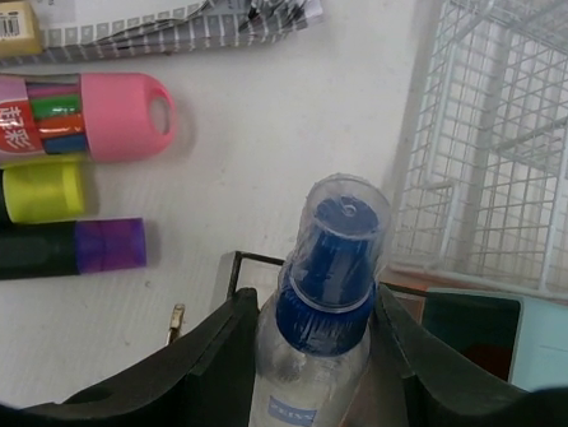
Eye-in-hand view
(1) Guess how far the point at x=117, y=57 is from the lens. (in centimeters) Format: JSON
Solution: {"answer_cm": 28.3}
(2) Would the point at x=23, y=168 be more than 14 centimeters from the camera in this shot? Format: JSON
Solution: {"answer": true}
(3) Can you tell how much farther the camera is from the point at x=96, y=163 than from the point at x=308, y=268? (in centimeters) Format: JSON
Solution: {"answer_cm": 16.2}
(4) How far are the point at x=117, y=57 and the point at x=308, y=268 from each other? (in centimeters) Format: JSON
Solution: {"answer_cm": 21.4}
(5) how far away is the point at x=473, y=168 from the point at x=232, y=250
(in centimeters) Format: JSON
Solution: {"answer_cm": 16.7}
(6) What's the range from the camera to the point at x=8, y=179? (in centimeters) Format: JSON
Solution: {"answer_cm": 25.4}
